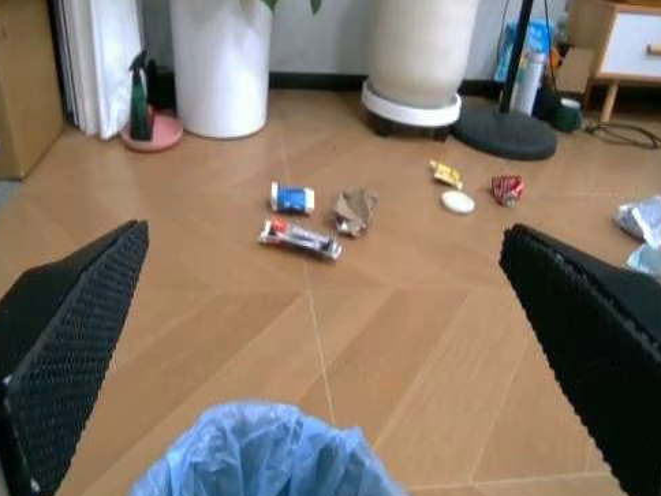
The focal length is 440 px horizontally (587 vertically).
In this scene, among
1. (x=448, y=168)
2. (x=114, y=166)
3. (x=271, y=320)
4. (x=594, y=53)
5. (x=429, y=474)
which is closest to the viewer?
(x=429, y=474)

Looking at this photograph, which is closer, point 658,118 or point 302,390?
point 302,390

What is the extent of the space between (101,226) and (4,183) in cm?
37.6

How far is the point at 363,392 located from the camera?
0.819m

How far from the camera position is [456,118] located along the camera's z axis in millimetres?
1722

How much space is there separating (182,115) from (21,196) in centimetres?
58.2

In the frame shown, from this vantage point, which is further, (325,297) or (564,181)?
(564,181)

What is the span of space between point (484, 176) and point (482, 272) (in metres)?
0.494

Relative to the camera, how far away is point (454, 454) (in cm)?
75.3

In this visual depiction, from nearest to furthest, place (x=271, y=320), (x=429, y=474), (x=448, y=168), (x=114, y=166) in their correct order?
(x=429, y=474) < (x=271, y=320) < (x=114, y=166) < (x=448, y=168)

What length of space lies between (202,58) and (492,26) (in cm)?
140.2

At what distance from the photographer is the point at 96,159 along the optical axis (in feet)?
4.428

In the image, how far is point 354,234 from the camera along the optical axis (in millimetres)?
1166

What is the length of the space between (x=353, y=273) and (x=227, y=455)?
0.670 meters

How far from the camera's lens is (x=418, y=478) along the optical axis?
27.98 inches

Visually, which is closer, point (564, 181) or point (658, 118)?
point (564, 181)

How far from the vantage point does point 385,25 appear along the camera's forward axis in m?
1.597

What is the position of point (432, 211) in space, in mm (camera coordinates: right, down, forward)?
(297, -83, 1343)

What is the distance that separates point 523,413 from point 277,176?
85.5 cm

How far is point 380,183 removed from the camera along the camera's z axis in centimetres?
143.7

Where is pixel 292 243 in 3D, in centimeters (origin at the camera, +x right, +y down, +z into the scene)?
(-9.4, -0.8, 109.8)

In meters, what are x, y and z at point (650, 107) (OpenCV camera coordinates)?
(1.593, -0.531, 2.355)

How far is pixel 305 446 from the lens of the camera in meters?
0.435
